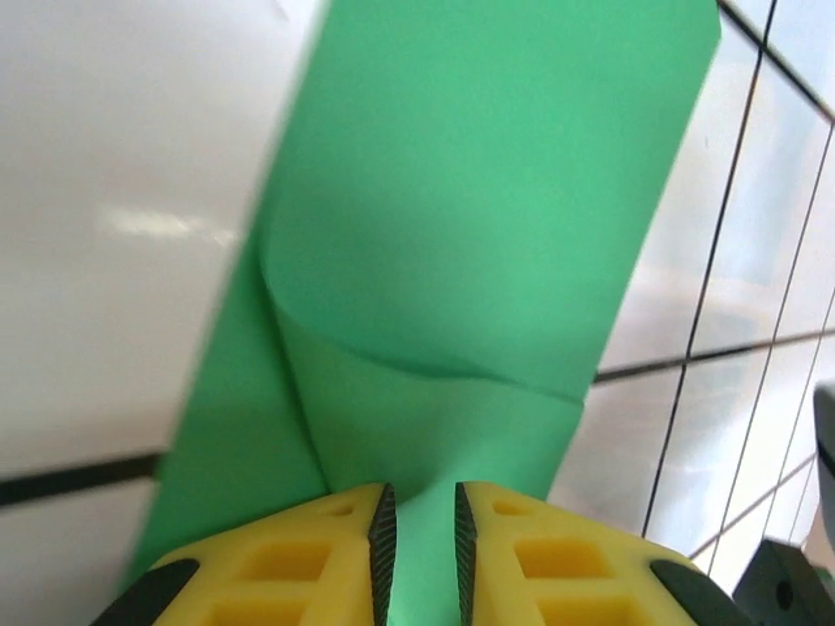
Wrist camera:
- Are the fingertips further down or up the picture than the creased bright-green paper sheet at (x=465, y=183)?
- down
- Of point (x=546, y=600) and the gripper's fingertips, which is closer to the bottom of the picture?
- point (x=546, y=600)
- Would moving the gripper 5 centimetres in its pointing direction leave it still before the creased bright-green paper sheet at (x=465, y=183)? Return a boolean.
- false
